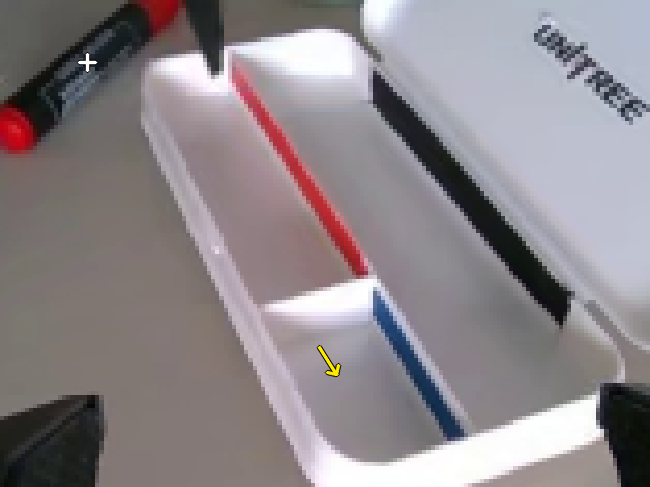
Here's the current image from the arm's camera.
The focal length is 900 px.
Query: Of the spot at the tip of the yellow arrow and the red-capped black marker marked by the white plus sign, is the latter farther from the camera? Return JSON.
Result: {"answer": true}
